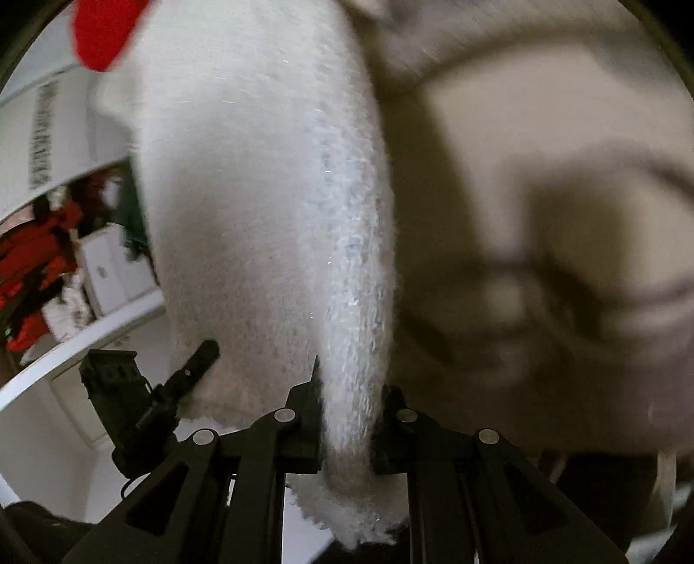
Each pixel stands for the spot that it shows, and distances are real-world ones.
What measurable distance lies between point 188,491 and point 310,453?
0.040 meters

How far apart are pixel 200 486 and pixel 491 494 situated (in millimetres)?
76

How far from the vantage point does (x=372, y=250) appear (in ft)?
0.272

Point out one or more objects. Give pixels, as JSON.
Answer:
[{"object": "cream blanket", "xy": [542, 217]}]

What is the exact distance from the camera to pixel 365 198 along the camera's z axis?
81 millimetres

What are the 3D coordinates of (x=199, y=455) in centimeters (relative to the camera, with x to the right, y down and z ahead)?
(-4.4, 4.9, 6.2)

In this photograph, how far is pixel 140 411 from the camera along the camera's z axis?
18.1 centimetres

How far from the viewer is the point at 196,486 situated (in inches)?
1.95

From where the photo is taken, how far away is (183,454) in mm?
60

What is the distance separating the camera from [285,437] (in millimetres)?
78

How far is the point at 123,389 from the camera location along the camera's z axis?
0.172 metres

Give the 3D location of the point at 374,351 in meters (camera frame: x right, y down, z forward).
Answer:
(0.009, 0.019, 0.089)

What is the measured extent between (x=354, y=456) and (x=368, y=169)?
9.6 centimetres

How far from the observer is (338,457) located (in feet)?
0.272
